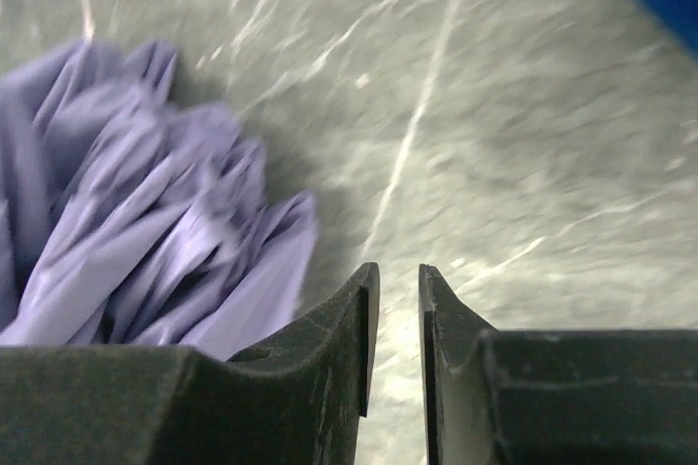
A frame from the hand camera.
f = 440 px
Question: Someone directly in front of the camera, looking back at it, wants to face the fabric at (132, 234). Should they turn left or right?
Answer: right

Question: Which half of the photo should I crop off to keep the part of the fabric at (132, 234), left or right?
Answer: right

